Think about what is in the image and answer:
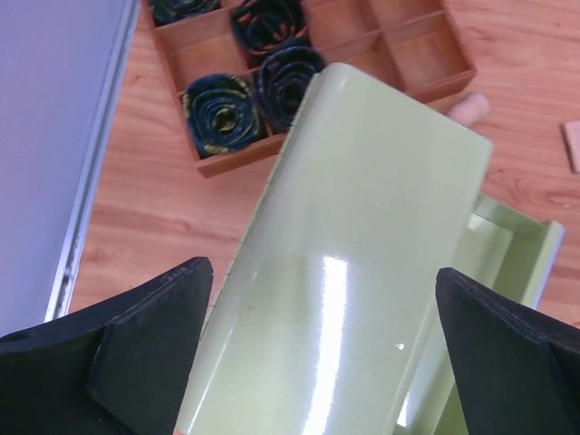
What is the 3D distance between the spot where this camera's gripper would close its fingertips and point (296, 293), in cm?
12.7

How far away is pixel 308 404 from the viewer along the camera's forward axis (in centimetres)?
26.0

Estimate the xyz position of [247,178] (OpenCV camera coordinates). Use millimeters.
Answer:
(-50, -47, 480)

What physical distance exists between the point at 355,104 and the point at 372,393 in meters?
0.209

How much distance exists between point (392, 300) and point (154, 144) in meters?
0.354

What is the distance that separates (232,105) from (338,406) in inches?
12.79

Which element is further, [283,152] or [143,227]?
[143,227]

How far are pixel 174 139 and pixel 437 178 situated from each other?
0.332 metres

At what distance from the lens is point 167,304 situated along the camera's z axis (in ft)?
0.363

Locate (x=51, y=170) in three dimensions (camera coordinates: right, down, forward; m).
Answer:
(-0.270, -0.053, 0.467)

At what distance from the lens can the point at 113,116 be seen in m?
0.500

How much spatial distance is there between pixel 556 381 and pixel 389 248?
8.35 inches

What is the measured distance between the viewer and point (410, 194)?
0.282 metres

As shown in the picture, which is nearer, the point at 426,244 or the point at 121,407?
the point at 121,407

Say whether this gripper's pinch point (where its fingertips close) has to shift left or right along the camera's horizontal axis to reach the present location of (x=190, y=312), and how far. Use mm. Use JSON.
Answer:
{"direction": "left", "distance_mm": 45}

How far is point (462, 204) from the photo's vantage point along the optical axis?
281 mm

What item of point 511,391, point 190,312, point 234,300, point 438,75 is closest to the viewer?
point 511,391

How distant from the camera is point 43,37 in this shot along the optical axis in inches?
16.69

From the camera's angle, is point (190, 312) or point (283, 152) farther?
point (283, 152)

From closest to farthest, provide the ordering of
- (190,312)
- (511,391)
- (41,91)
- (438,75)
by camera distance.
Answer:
(511,391)
(190,312)
(41,91)
(438,75)

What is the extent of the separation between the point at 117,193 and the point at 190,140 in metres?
0.120

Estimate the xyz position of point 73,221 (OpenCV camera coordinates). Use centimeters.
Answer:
(-27.1, 0.5, 51.7)

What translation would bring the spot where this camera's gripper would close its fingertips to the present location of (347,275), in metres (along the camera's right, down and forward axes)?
(0.028, 0.020, 0.125)

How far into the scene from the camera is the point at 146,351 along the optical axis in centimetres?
9.9

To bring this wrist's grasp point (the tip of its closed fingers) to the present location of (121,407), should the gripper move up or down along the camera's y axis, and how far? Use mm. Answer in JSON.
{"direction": "down", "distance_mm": 22}

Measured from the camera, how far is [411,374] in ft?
0.896

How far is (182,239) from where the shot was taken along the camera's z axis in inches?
18.52
